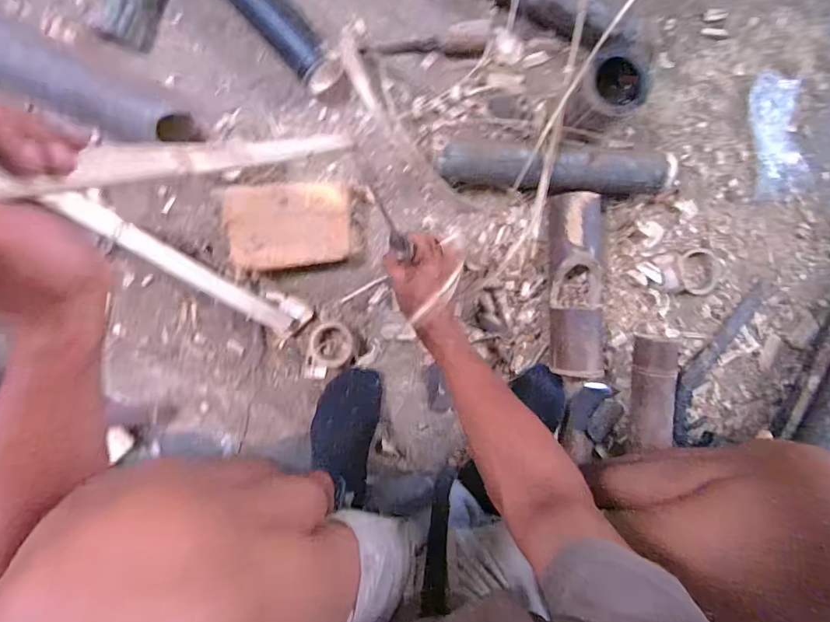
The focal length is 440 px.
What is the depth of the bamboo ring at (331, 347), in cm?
67.2
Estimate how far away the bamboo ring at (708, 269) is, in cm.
73.2
